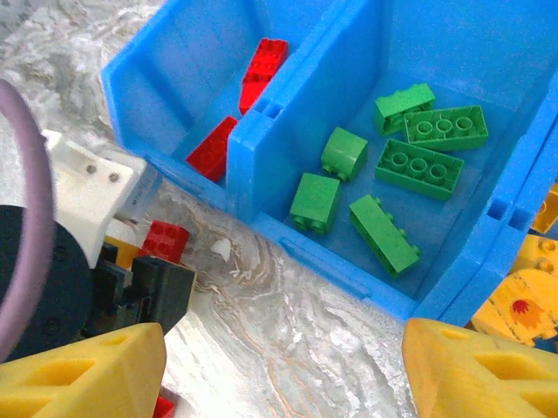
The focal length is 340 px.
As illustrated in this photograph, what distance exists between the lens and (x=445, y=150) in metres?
0.293

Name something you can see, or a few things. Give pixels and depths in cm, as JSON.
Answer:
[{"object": "green bricks", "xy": [418, 165], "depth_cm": 28.6}]

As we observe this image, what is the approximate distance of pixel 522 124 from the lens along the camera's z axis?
0.217 m

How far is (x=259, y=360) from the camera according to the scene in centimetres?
27.4

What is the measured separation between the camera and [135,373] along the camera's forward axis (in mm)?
77

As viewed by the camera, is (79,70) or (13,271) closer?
(13,271)

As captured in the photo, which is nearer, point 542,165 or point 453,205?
point 542,165

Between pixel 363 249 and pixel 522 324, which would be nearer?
pixel 522 324

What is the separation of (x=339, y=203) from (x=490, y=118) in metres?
0.157

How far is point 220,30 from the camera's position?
1.128 feet

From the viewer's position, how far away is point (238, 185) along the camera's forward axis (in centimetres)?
24.2

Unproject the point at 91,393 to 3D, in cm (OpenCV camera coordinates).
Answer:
(-3.4, 3.3, 6.0)

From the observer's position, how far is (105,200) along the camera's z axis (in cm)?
20.5

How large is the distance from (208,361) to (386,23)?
32.7cm

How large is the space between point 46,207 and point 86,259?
52mm

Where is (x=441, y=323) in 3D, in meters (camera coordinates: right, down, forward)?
(0.041, 0.029, 0.086)

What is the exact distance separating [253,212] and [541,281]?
0.660ft

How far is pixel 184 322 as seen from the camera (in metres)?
0.299
